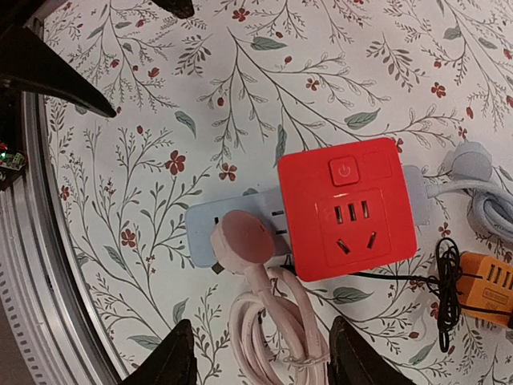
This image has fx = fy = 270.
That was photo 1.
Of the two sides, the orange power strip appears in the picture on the right.
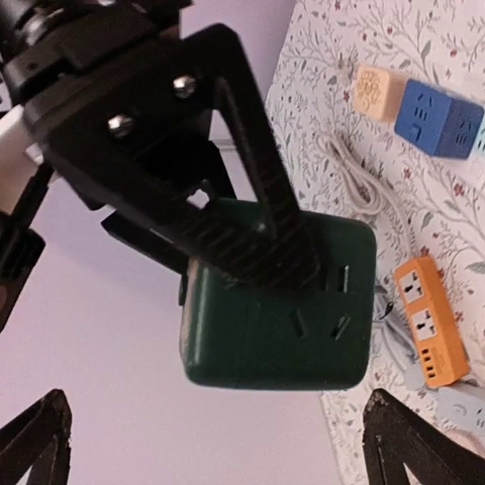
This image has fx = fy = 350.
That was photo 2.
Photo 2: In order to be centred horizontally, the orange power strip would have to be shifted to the left.
